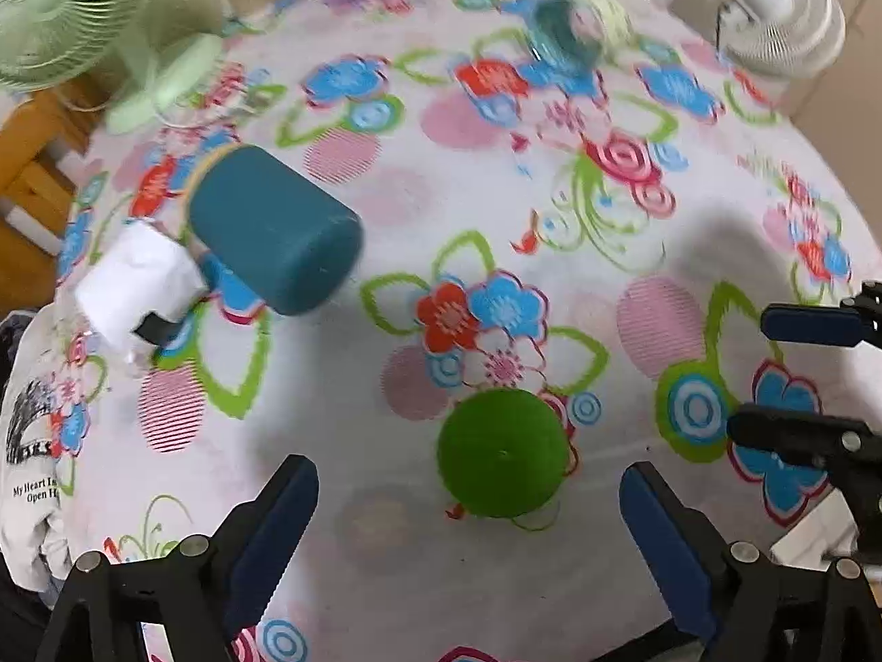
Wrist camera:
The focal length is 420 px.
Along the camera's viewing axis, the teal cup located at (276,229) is 17.8 cm out.
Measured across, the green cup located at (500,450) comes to 4.9 cm.
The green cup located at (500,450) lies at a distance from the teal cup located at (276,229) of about 14.2 cm.
